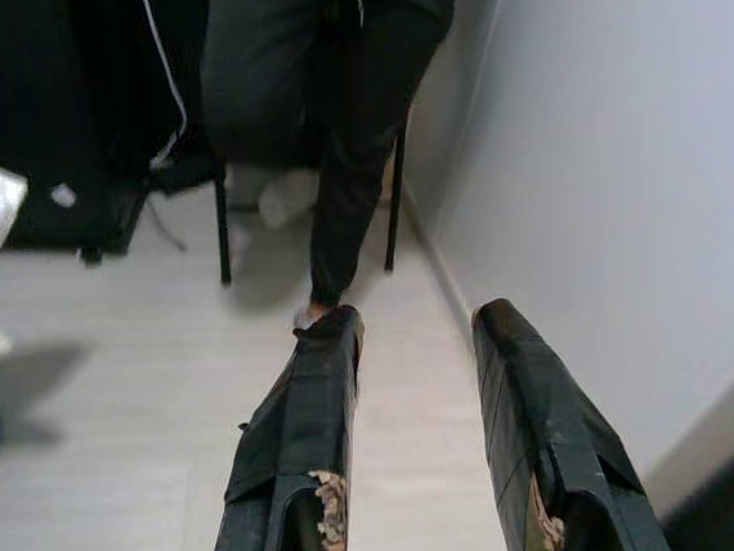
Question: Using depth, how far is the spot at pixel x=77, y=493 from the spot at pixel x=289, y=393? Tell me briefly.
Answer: Somewhere around 92.3 cm.

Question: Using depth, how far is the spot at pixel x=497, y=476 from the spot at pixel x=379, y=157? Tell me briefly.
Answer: Somewhere around 83.1 cm.

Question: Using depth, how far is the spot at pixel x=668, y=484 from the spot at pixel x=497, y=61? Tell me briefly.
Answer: Somewhere around 72.0 cm.

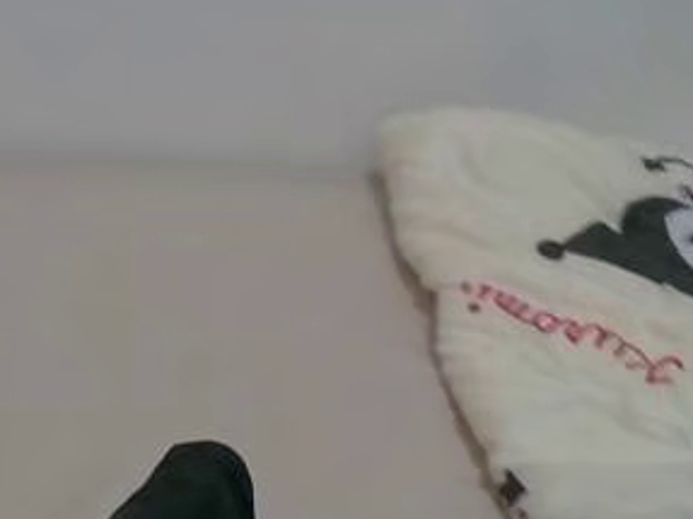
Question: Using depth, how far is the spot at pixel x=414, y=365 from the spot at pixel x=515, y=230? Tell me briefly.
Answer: Somewhere around 13.7 cm.

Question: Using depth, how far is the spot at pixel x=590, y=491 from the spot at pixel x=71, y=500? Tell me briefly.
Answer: Somewhere around 25.2 cm.

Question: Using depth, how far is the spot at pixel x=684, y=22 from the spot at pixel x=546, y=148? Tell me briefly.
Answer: Somewhere around 18.8 cm.

